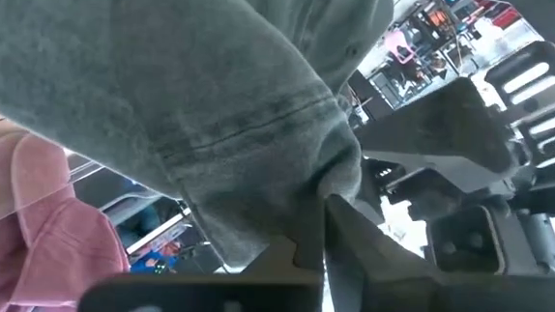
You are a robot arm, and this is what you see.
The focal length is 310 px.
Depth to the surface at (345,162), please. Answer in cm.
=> 11.8 centimetres
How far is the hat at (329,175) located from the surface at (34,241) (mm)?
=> 263 millimetres
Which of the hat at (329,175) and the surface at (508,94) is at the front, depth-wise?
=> the hat at (329,175)
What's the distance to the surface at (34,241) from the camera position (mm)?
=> 254 millimetres
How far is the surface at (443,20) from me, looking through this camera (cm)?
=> 374.2 centimetres
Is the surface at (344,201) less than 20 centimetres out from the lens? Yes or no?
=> yes
